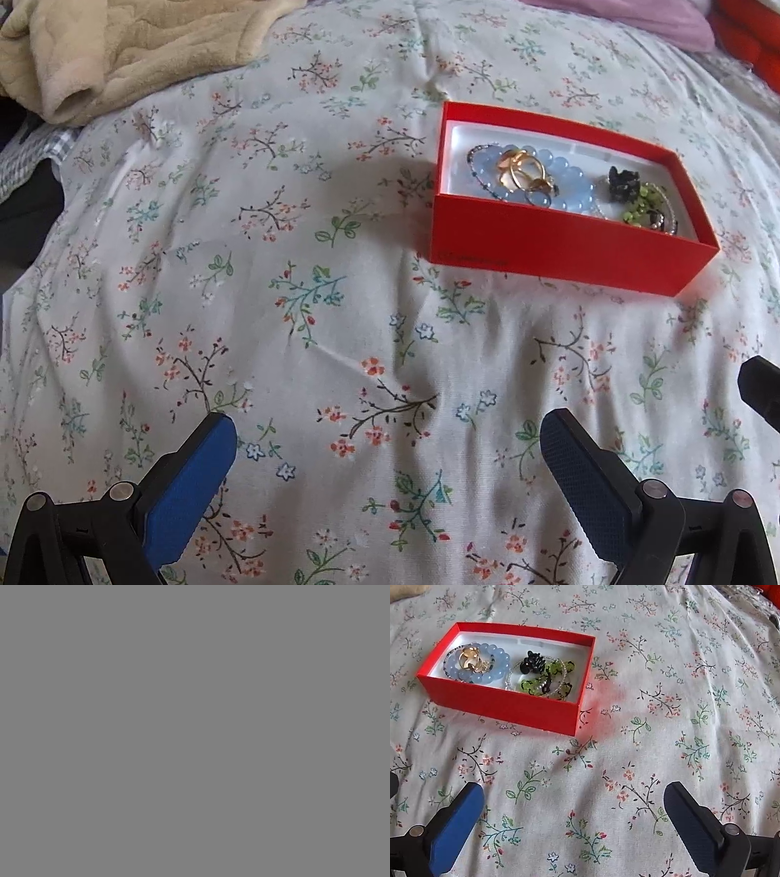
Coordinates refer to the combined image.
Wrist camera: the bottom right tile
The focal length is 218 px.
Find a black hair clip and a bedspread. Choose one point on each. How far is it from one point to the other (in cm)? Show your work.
Black hair clip: at (533, 662), depth: about 20.9 cm
Bedspread: at (688, 695), depth: about 25.1 cm
Difference across the image: about 18.8 cm
Depth difference = 25.1 - 20.9 = 4.2 cm
Distance = sqrt(difference across the image^2 + depth difference^2) = sqrt(18.8^2 + 4.2^2) = 19.3 cm
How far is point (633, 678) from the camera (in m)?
0.26
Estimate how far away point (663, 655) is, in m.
0.28
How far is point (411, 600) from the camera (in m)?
0.33
